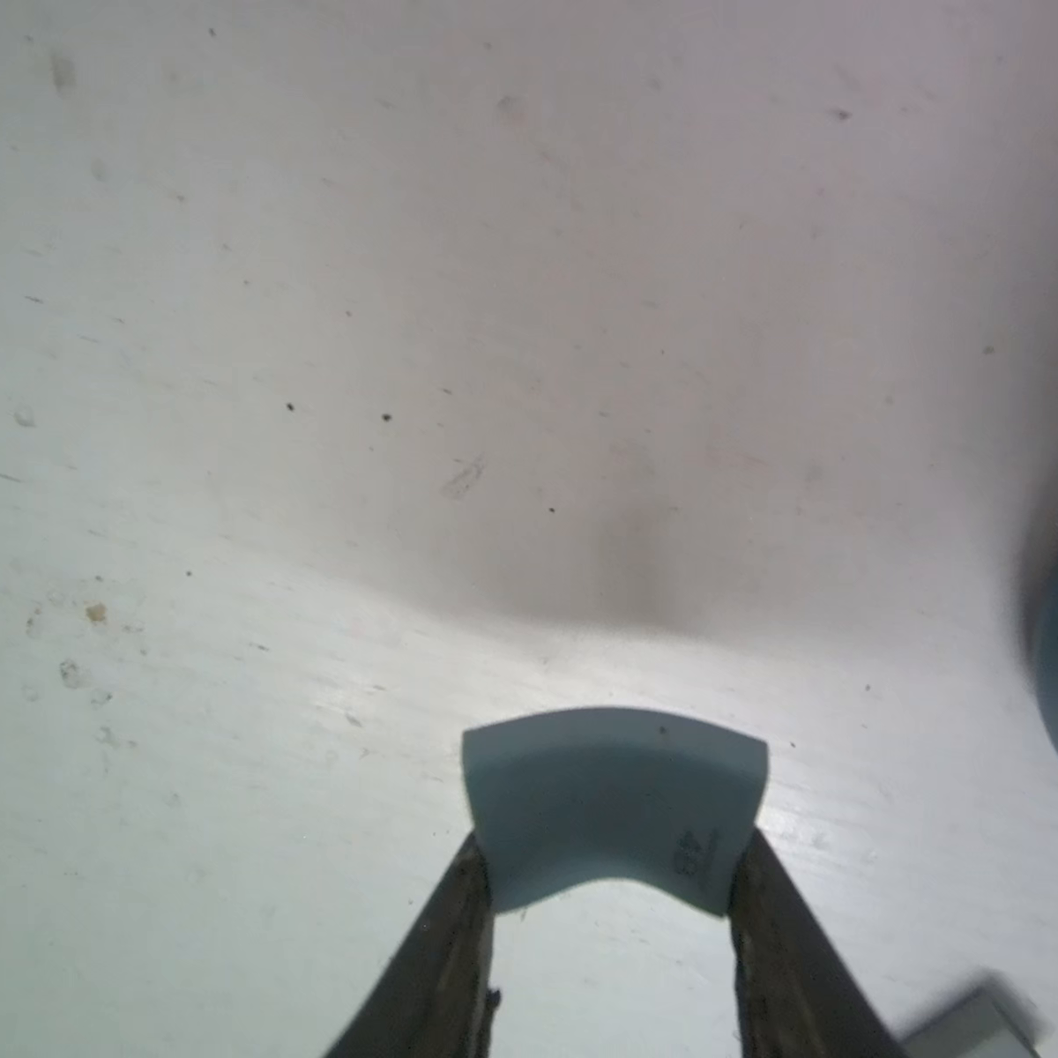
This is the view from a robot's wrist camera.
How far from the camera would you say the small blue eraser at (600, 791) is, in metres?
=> Approximately 0.087 m.
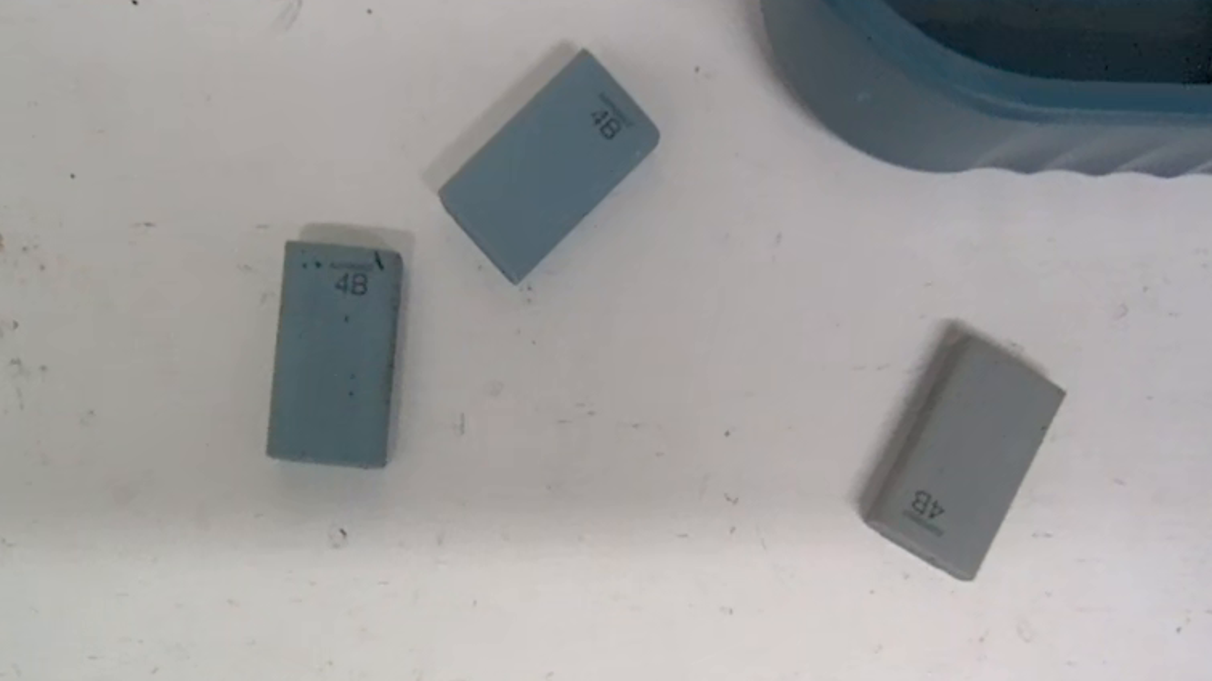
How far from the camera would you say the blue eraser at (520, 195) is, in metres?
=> Approximately 0.234 m.
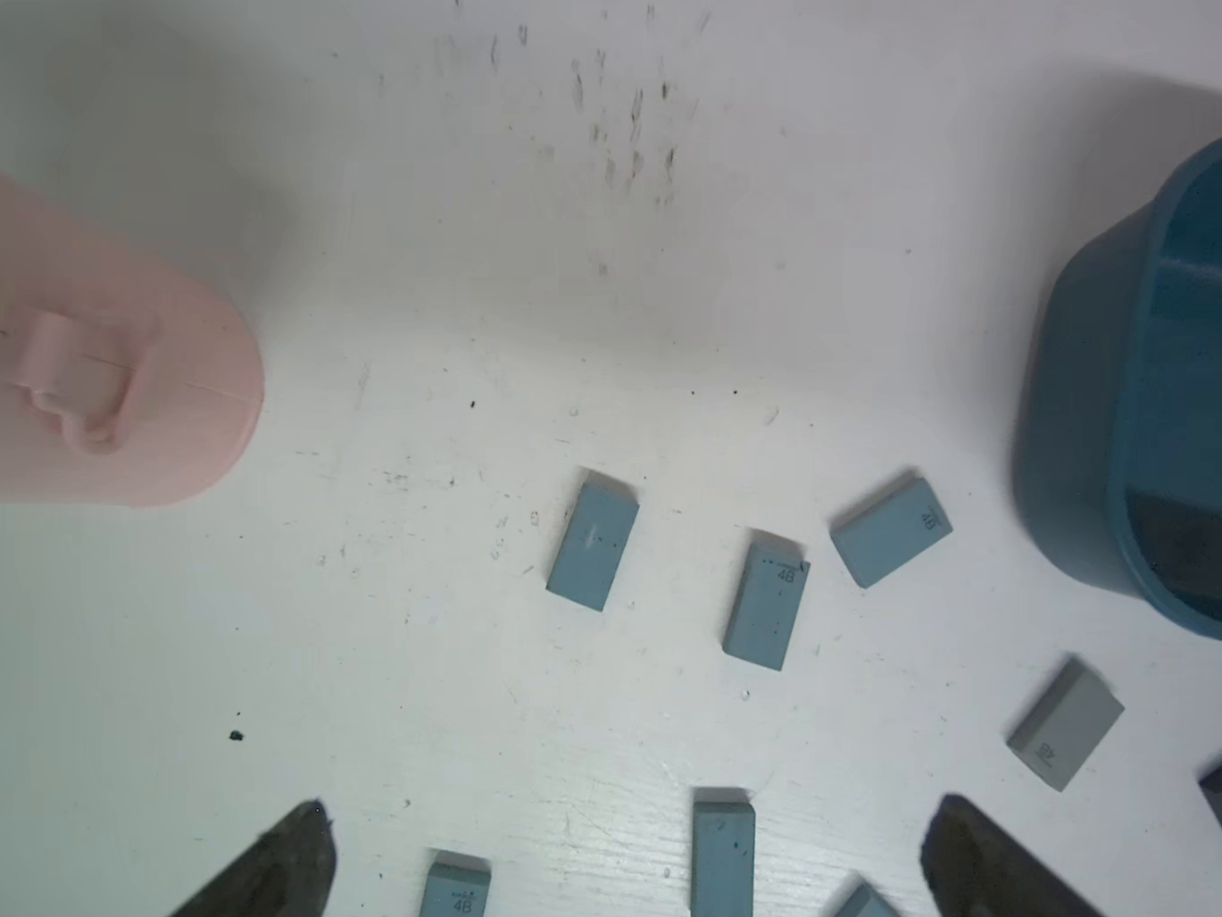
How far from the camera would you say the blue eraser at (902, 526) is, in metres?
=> Approximately 0.251 m.
